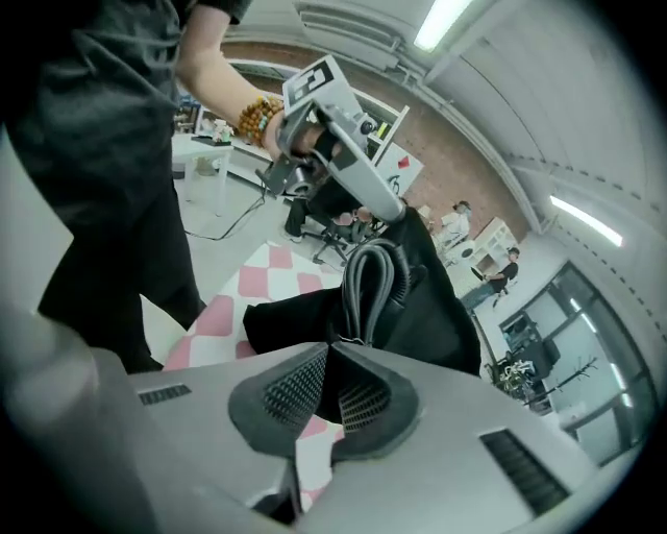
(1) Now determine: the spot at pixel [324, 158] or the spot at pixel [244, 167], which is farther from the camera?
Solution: spot at pixel [244, 167]
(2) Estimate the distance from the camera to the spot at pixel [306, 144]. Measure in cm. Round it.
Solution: 14
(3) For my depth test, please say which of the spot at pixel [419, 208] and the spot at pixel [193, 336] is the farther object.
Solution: spot at pixel [419, 208]
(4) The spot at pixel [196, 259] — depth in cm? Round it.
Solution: 111
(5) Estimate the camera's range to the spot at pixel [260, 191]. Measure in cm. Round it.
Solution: 225
